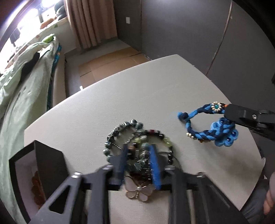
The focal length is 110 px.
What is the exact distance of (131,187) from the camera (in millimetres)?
105

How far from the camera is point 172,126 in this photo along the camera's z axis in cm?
14.1

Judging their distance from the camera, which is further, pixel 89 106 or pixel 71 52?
pixel 71 52

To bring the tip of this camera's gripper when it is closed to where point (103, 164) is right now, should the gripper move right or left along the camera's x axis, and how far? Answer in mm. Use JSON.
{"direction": "left", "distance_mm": 43}

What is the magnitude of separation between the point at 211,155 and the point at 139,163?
10.3cm

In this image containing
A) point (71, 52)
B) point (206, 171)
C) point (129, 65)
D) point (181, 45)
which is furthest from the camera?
point (71, 52)

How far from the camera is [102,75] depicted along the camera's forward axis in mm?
832

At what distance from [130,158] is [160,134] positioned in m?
0.048

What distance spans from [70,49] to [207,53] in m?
1.588

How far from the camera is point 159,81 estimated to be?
7.04 inches

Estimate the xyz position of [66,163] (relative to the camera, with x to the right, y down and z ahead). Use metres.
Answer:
(-0.104, 0.063, 0.119)

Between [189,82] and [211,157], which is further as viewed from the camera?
[189,82]

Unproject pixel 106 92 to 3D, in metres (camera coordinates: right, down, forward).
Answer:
(-0.053, -0.046, 0.172)

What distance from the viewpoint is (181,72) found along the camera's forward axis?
0.623 ft

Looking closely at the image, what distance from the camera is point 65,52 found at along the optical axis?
3.275 feet

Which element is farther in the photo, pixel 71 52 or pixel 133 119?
pixel 71 52

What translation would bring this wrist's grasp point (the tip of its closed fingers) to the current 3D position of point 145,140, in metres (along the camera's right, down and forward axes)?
(0.009, -0.009, -0.001)

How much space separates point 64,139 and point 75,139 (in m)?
0.023

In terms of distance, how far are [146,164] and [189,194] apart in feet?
0.246

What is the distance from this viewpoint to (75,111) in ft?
0.516

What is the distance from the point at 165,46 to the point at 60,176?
2.863 ft

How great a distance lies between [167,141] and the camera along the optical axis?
0.133m

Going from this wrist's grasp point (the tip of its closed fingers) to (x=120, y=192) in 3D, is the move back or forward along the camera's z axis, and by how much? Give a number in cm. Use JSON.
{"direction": "back", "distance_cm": 2.5}

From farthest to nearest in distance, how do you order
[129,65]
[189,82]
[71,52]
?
[71,52] > [129,65] > [189,82]

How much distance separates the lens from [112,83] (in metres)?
0.181

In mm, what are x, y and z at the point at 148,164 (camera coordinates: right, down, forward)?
(12, 49, 107)

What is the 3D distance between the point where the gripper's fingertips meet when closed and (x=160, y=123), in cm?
4.5
